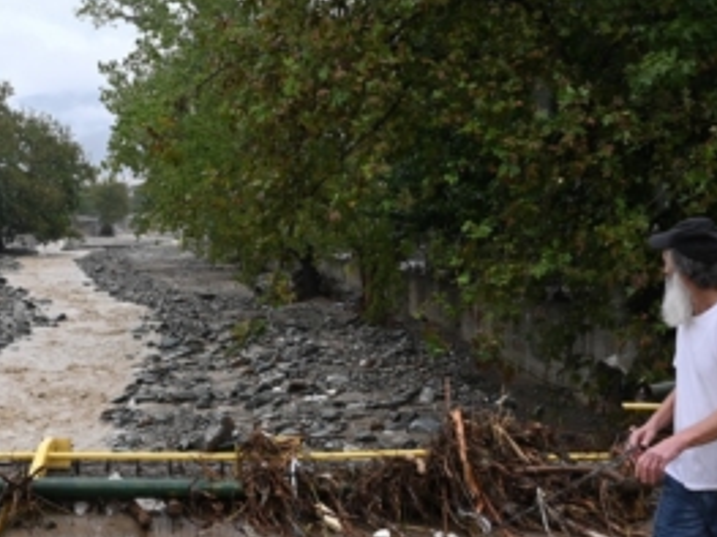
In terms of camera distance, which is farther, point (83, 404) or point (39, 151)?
point (39, 151)

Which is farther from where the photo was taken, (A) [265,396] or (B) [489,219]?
(A) [265,396]

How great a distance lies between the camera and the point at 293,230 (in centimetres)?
1151

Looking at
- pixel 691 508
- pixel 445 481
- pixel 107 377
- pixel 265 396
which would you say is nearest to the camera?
pixel 691 508

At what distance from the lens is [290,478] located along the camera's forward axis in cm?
570

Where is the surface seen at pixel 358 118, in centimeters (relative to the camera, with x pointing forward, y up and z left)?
(1104, 135, 0)

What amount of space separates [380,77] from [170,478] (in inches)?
229

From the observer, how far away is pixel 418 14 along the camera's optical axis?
36.6 ft

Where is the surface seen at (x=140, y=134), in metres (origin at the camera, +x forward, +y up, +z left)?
(33.82, 3.71, 6.07)

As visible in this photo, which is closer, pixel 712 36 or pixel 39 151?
pixel 712 36

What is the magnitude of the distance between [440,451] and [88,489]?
1675 millimetres

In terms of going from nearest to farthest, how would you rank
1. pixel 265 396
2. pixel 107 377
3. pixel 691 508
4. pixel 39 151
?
1. pixel 691 508
2. pixel 265 396
3. pixel 107 377
4. pixel 39 151

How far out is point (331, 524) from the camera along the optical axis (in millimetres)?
5496

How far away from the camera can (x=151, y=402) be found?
63.2 ft

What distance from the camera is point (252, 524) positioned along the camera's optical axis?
5.52m

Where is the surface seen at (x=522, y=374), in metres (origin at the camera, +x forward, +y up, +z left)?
(20.52, -1.77, -2.72)

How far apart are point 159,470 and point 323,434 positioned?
9892 mm

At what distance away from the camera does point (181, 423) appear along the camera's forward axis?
55.7ft

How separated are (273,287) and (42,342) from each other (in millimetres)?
18306

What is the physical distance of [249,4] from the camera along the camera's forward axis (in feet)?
37.1

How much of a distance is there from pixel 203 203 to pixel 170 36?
21.1m

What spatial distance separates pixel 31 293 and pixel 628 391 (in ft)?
114

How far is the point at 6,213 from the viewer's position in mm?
73896
